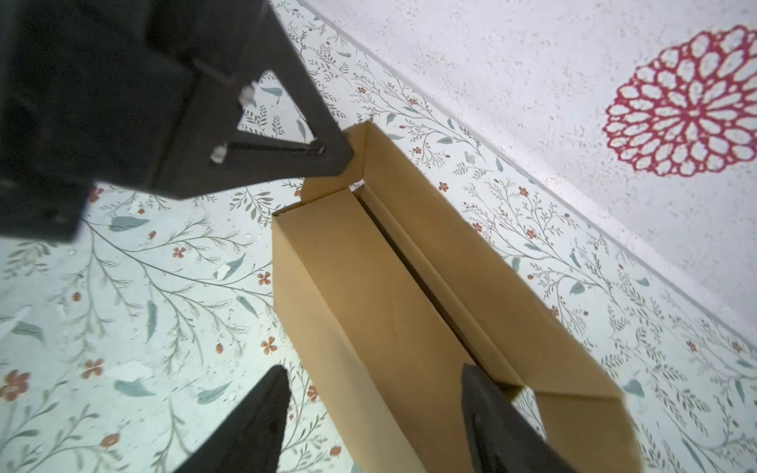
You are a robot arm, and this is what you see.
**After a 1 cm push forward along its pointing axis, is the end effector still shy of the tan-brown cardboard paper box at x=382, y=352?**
Yes.

